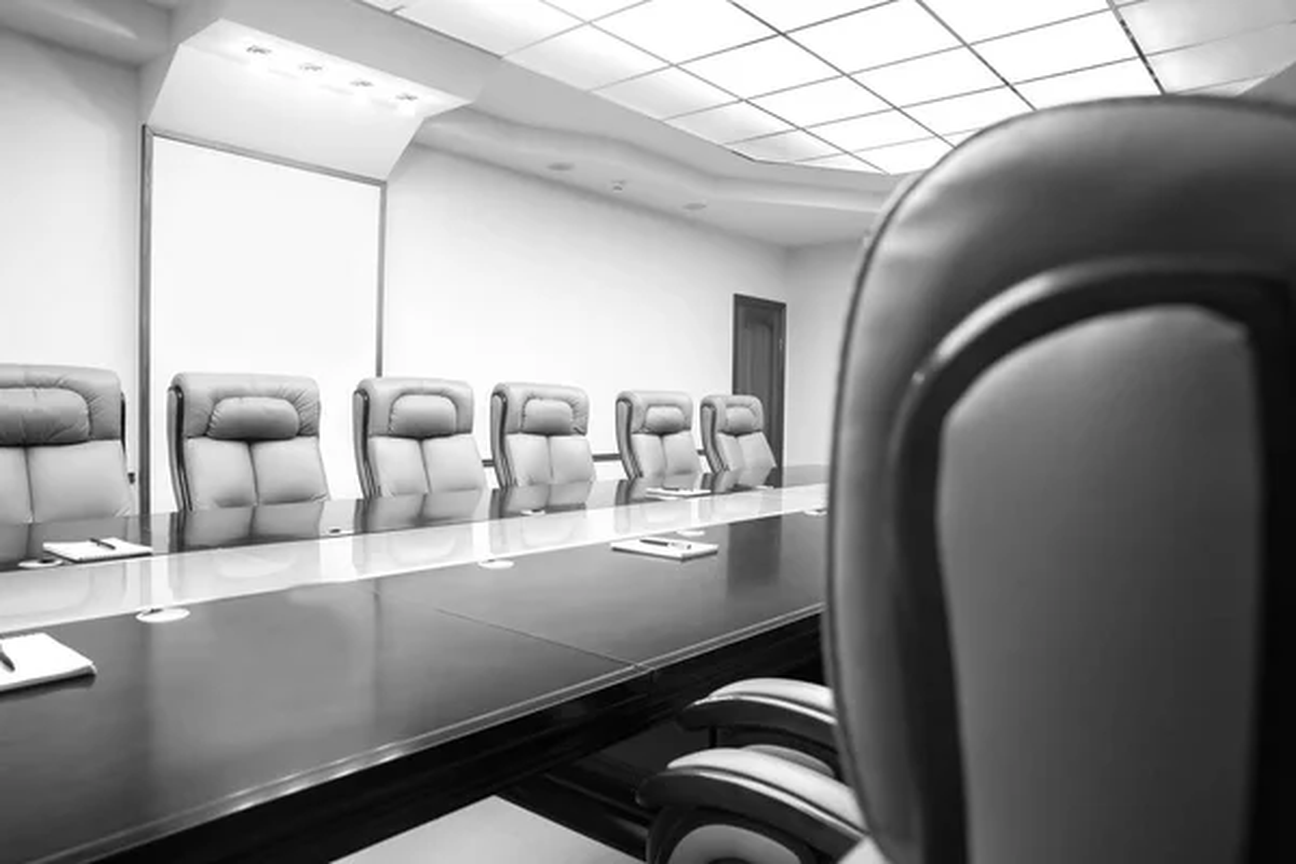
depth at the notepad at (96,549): 2.86 m
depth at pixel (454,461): 4.37 m
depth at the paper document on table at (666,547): 2.98 m
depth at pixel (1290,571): 1.53 m
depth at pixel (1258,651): 1.53 m
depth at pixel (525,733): 2.03 m
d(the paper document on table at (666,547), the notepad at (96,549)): 1.44 m
